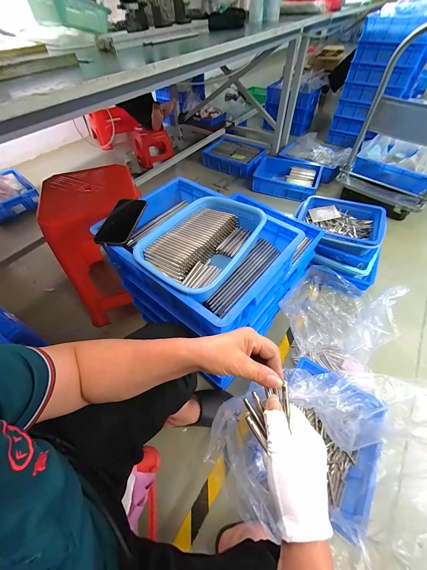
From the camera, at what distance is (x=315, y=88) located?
195.6 cm

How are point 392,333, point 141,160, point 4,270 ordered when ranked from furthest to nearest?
point 141,160 → point 4,270 → point 392,333

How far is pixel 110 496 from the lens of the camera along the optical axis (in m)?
0.368

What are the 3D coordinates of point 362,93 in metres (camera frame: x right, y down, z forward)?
(1.110, -1.433, 1.673)

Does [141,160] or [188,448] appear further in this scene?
[141,160]

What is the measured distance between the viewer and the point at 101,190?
2.278 feet

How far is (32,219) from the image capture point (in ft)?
4.288

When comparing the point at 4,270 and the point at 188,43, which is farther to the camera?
the point at 4,270

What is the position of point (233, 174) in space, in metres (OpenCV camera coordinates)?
(0.152, -0.849, 1.719)

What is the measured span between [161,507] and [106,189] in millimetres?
922

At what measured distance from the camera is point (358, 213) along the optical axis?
947 millimetres

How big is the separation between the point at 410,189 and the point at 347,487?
1366 millimetres

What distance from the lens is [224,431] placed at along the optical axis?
0.692 m

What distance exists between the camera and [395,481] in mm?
615

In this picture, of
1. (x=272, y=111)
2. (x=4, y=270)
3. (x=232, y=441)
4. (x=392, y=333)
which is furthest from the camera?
(x=272, y=111)

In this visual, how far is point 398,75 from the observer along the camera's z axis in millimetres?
1484

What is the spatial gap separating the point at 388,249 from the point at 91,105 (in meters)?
1.425

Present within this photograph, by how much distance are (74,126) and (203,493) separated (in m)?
2.073

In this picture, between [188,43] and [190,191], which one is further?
[188,43]

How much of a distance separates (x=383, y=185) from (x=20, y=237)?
2125 mm

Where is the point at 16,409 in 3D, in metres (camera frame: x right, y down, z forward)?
(-0.194, 0.122, 0.220)

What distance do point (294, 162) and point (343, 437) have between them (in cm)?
166.2

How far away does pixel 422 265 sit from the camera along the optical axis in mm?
1106
